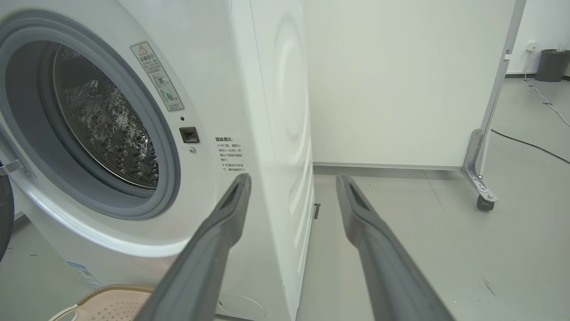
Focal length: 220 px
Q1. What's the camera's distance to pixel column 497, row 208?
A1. 75 cm.

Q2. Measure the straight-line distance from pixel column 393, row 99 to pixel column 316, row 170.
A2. 47 cm.

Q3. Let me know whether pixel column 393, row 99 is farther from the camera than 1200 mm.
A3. Nope.

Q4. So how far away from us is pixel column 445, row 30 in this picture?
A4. 65 cm.

